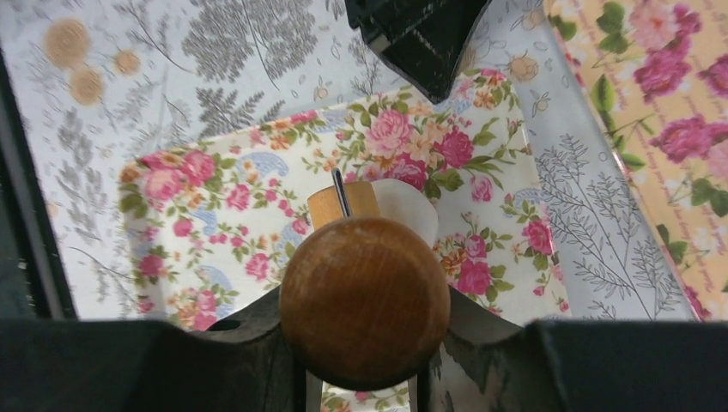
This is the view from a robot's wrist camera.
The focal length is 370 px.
The floral tray @ (215, 193), when compared with the wooden roller @ (365, 293) in the photo, sits on the left.
Along the image's vertical axis, the wooden roller @ (365, 293) is displaced from the floral tray @ (215, 193) in this direction: down.
toward the floral tray @ (215, 193), the camera-relative depth direction for the wooden roller @ (365, 293): farther
